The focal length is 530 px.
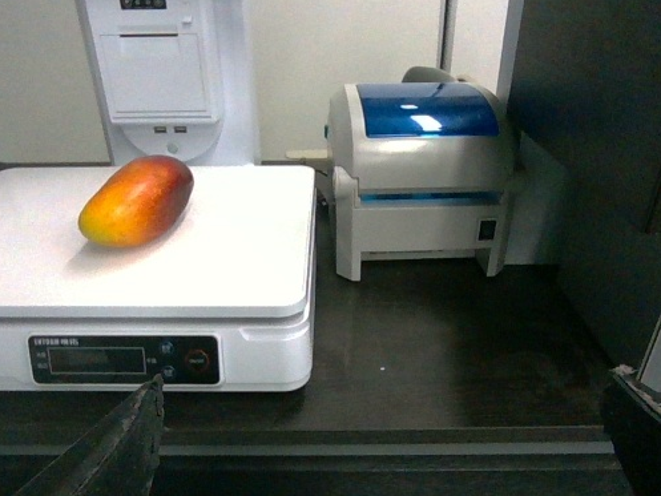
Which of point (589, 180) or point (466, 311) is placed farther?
point (466, 311)

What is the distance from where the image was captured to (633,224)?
300 millimetres

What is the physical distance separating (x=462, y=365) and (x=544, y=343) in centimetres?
8.3

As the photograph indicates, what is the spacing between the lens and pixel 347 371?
0.432 metres

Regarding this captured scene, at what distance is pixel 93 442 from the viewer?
8.1 cm

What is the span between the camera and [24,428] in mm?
369

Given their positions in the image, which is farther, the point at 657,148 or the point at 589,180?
the point at 589,180

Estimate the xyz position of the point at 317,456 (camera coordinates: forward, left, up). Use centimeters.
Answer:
(38.5, 1.0, -15.3)

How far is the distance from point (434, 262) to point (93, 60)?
43.8cm

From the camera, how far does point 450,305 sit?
0.519 meters

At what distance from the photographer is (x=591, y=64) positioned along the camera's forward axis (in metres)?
0.345

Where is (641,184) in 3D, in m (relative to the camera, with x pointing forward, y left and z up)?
(0.290, -0.166, 0.034)

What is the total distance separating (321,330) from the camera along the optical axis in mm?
482

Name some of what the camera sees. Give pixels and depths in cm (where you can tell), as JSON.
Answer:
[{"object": "dark panel", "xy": [623, 144], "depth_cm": 30.8}, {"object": "mango", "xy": [137, 201], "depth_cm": 40.8}, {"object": "scale", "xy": [225, 278]}]

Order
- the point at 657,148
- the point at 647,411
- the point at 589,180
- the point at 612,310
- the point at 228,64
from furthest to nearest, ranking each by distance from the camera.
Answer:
1. the point at 228,64
2. the point at 612,310
3. the point at 589,180
4. the point at 657,148
5. the point at 647,411

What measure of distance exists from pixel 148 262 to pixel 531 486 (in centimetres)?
33.8

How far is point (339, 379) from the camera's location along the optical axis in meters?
0.424

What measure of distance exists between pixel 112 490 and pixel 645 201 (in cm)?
29.5
